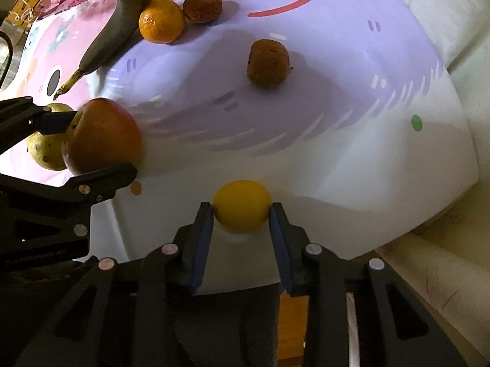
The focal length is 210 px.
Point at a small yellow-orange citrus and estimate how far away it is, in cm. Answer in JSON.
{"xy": [241, 205], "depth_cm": 11.7}
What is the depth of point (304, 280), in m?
0.063
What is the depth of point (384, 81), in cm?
13.0
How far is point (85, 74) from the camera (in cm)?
16.8
